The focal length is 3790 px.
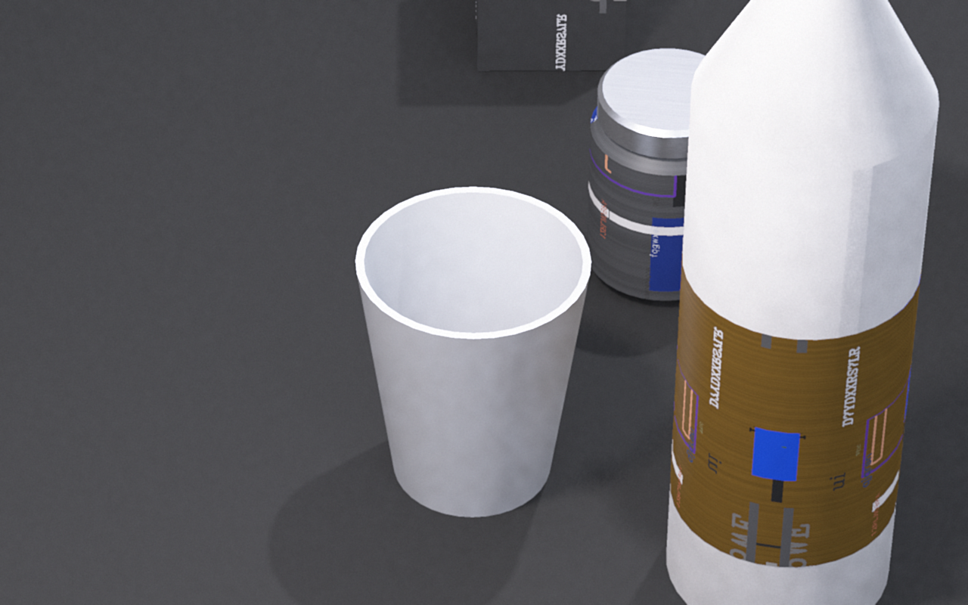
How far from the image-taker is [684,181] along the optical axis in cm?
157.1

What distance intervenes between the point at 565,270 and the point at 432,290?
60 mm

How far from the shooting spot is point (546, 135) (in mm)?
1708

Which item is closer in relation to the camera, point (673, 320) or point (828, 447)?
point (828, 447)

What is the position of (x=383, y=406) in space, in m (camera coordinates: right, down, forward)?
(-0.040, 0.041, 1.511)

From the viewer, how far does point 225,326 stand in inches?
63.27

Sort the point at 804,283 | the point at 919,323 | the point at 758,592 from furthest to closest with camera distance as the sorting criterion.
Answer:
1. the point at 919,323
2. the point at 758,592
3. the point at 804,283

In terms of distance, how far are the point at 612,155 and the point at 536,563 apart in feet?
0.604

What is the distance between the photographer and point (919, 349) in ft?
5.246

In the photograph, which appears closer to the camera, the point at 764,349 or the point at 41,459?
the point at 764,349

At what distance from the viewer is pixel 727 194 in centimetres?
134.1

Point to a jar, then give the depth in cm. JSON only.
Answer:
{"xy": [640, 172], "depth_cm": 157.0}

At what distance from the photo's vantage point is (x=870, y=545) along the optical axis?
145.4 centimetres

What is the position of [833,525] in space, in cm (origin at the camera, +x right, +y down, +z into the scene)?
(13.2, 8.4, 143.2)

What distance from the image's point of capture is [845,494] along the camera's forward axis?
1.423 metres

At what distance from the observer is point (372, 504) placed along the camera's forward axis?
1.525 metres

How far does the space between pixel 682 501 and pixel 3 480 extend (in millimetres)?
281
